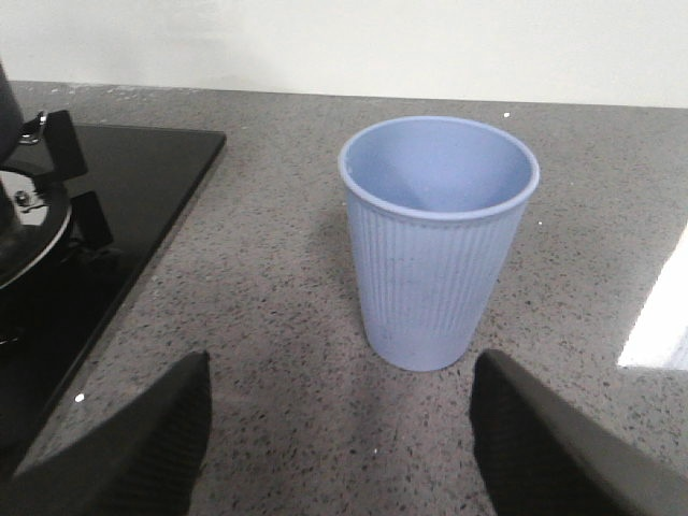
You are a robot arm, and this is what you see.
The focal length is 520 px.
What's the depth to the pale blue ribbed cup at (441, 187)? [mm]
about 262 millimeters
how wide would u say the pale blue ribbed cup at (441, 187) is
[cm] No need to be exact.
about 7 centimeters
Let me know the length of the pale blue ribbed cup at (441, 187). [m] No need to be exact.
about 0.11 meters
